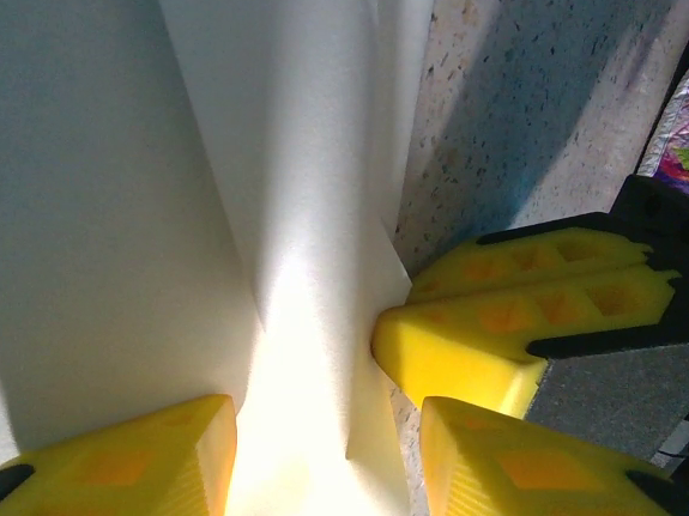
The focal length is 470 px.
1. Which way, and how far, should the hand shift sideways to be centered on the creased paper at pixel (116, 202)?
left 29 millimeters
